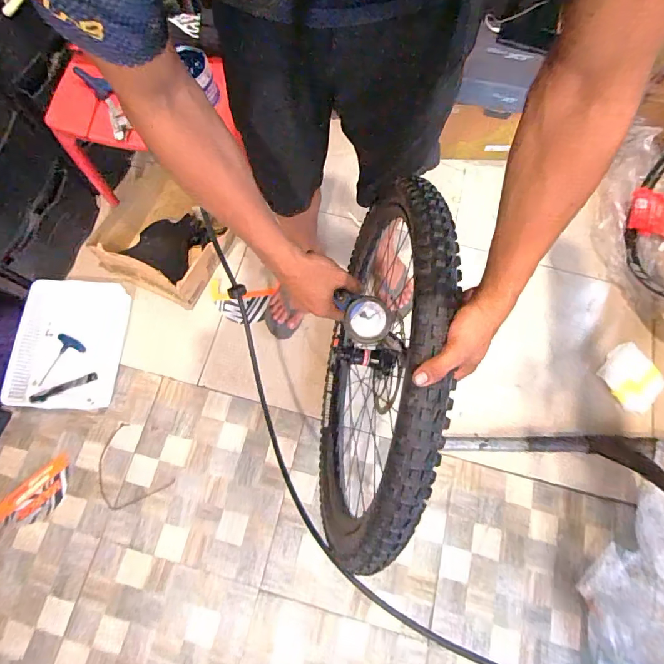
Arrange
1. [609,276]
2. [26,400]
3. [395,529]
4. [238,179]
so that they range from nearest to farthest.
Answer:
[238,179] < [395,529] < [26,400] < [609,276]

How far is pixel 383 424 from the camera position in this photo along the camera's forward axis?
0.81m

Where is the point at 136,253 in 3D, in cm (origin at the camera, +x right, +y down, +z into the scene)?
(-57.3, -23.8, 119.0)

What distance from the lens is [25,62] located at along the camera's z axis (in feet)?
2.77

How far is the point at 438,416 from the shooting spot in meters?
0.49

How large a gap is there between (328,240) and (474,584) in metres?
0.97

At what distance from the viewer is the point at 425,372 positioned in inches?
18.57

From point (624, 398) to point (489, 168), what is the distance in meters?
0.74

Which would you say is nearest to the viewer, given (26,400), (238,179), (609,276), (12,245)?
(238,179)

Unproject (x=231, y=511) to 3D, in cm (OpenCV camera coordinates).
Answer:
(-25.0, 43.2, 107.7)

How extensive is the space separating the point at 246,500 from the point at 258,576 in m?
0.17

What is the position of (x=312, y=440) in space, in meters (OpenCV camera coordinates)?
(-0.051, 0.265, 1.096)

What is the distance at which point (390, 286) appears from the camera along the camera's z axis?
47.70 inches

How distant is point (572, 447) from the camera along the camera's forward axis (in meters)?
1.11

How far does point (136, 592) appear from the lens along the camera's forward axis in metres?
1.03

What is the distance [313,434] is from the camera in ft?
3.62

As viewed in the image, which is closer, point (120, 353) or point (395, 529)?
point (395, 529)

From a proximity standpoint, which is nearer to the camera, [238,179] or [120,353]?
[238,179]

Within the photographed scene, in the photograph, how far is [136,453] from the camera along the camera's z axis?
1.10m

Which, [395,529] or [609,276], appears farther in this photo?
[609,276]

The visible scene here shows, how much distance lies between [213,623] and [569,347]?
1153 millimetres

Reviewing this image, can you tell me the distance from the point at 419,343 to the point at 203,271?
2.727 ft
